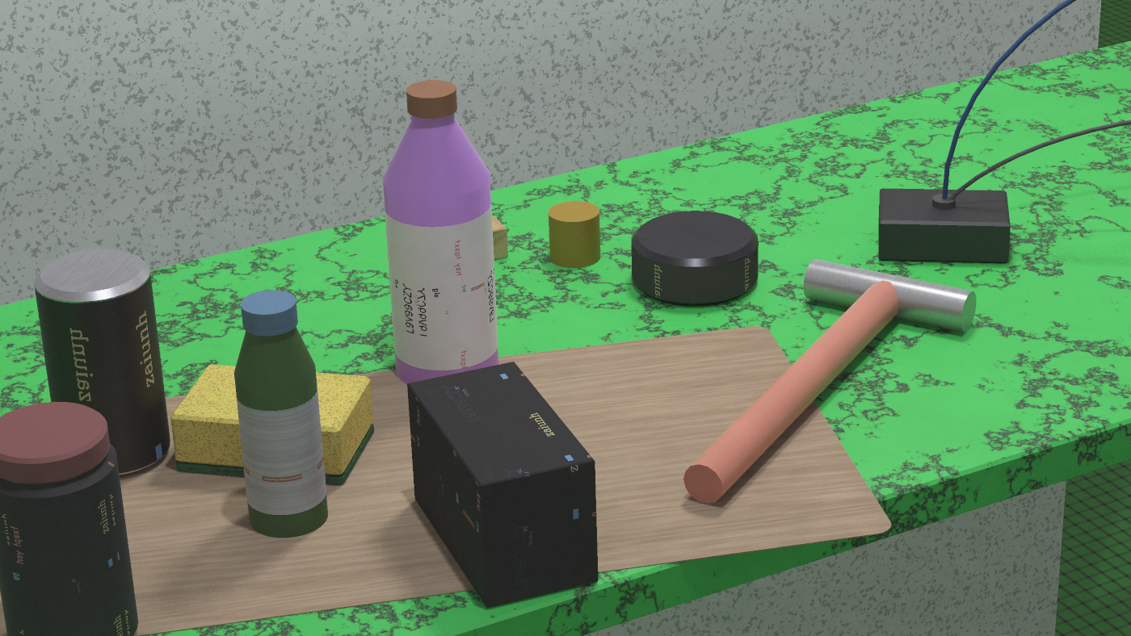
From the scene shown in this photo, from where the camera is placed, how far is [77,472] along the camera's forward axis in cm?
119.9

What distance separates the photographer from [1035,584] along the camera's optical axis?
2499mm

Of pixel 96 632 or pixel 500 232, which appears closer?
pixel 96 632

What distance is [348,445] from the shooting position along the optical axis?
4.622ft

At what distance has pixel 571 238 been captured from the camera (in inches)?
64.96

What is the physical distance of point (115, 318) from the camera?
4.506ft

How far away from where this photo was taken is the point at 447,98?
56.67 inches

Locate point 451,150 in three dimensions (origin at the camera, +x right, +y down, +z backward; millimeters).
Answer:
(-68, -100, -1449)

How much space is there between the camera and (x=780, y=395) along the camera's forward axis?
1.44m

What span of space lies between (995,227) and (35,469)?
72.0 cm

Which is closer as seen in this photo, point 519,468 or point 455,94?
point 519,468

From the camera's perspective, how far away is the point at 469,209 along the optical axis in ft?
4.78

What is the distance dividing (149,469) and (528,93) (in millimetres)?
650

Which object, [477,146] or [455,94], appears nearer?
[455,94]

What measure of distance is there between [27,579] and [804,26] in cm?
105.8

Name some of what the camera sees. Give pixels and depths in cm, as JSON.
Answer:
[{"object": "can", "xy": [695, 258], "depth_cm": 158.6}]

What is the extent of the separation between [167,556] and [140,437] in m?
0.10

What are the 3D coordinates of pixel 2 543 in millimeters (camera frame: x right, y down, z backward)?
(-284, 114, -1217)
